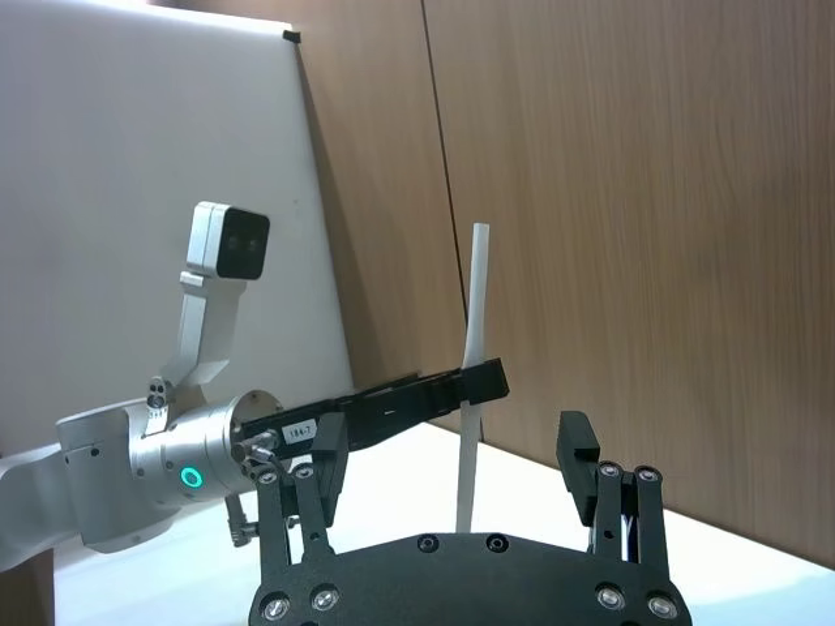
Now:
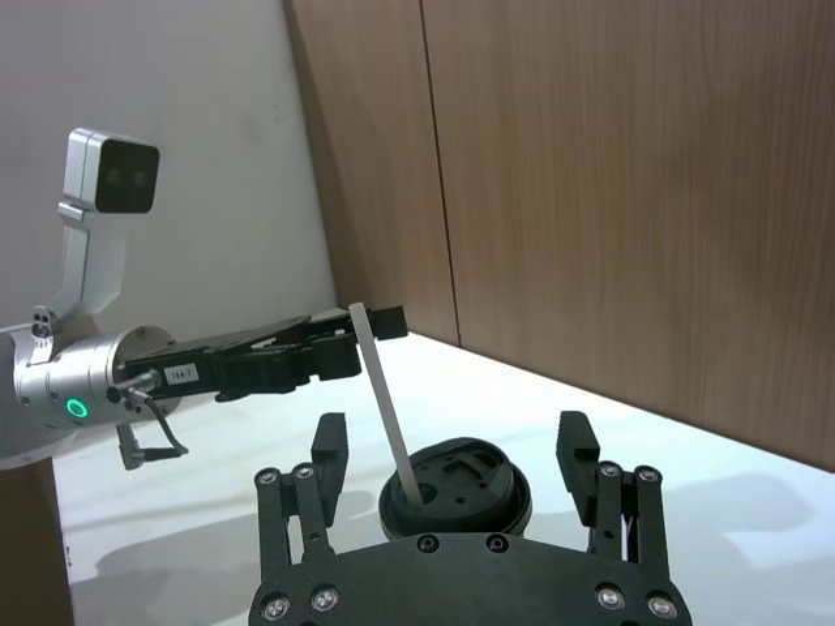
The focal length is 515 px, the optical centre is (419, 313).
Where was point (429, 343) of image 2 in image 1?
[453, 437]
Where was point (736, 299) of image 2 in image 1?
[779, 401]
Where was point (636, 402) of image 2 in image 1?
[676, 508]
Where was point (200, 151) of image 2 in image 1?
hidden
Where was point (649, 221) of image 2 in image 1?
[678, 318]
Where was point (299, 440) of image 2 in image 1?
hidden
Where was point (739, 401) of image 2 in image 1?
[794, 512]
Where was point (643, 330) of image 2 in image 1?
[679, 430]
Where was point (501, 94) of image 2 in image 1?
[519, 192]
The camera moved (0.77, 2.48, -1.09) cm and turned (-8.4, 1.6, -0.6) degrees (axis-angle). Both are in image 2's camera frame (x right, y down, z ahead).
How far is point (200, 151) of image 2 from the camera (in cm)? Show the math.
Same point in image 1: hidden, so can't triangulate
Estimated depth ≈ 82.4 cm
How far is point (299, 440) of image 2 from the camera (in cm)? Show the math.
Same point in image 1: hidden, so can't triangulate
Estimated depth ≈ 57.8 cm
